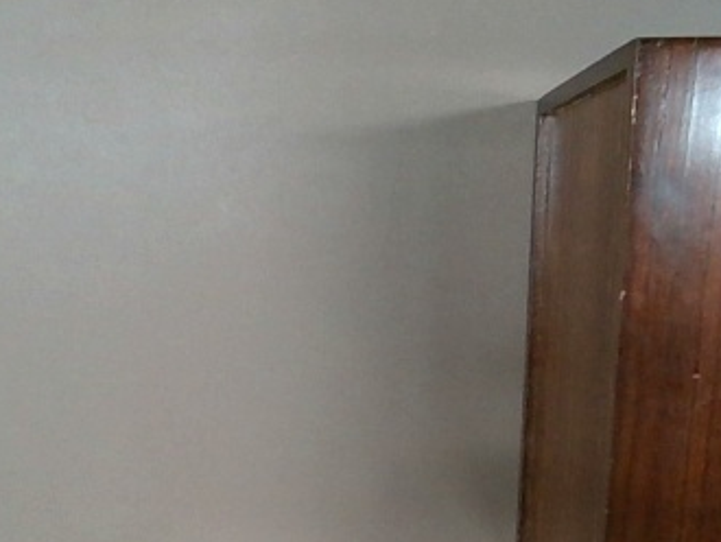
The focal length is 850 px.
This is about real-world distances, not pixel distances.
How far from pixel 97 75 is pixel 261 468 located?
0.305m

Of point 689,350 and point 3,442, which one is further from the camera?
point 3,442

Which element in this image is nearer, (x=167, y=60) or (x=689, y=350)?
(x=689, y=350)

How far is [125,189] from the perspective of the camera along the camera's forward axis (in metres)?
0.607

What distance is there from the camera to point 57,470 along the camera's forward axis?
61.7 cm

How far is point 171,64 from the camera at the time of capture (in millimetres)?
602

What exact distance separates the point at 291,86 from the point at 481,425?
0.903 feet

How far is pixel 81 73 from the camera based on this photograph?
23.71 inches

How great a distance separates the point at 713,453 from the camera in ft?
1.334

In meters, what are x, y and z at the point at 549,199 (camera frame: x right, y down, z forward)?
(0.122, -0.044, 0.571)

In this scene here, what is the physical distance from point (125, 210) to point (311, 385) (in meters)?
0.184

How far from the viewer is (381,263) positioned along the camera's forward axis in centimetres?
61.0

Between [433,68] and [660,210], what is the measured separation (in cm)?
24.7

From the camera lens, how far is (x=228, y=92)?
1.981ft

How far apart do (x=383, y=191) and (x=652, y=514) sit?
29.2 cm

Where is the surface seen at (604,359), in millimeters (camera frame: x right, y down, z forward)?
(120, 45, 426)

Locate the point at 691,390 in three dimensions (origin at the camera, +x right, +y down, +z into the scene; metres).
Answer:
(0.155, 0.057, 0.405)

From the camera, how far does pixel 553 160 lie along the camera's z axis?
1.844 feet

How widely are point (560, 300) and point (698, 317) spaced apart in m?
0.126

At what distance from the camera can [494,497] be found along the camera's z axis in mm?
620
